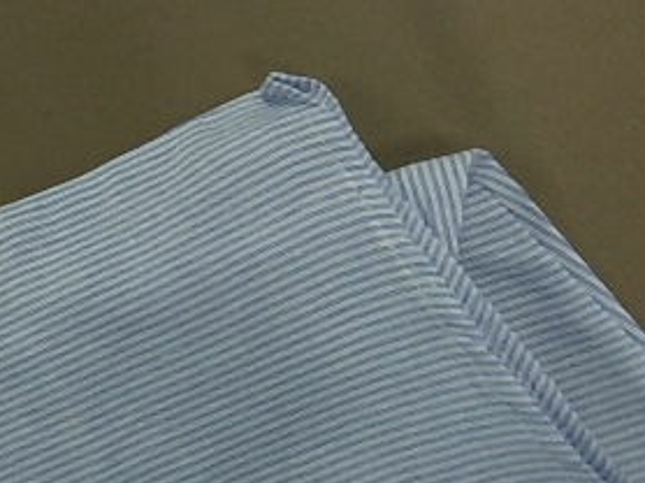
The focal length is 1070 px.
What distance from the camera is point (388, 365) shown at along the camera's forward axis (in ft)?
0.82

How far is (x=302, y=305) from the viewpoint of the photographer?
0.26 meters

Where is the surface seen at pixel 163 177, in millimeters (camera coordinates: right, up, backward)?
(-39, 16, -264)

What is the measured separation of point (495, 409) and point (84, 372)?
10.1 cm

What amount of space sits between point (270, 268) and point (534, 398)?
0.07 m

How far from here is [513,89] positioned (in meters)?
0.27

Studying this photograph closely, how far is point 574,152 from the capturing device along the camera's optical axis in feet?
0.88

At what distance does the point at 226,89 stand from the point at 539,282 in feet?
0.29

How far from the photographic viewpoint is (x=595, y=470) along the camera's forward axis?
0.850 feet

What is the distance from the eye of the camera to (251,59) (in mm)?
270

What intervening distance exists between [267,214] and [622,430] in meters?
0.10

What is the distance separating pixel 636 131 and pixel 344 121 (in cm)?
7.0

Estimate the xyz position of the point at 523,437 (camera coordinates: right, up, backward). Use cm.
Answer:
(4.6, -4.6, -25.7)

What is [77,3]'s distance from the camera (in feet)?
0.90

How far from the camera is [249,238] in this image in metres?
0.26

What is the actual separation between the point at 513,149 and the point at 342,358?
2.59 inches

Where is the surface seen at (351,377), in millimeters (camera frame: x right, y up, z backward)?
(7, -32, -252)

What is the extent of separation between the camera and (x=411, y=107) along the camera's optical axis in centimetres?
26.8
